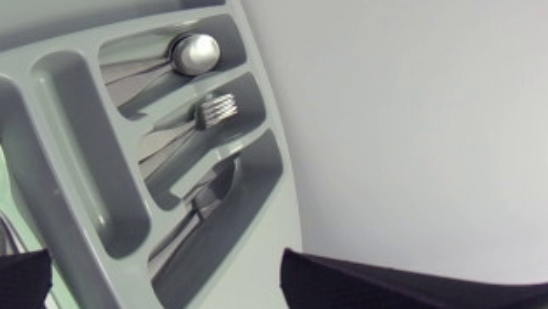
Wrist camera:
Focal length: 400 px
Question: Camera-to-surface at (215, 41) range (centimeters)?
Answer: 40.9 centimetres.

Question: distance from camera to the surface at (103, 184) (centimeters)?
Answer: 23.3 centimetres.

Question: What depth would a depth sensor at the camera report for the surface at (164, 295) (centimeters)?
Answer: 26.5 centimetres.

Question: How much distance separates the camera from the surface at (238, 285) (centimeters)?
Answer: 42.7 centimetres.

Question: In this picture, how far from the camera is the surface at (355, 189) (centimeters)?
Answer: 71.8 centimetres.

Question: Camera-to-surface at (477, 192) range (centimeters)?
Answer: 65.9 centimetres.

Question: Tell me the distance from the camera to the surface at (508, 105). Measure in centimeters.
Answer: 58.6 centimetres.

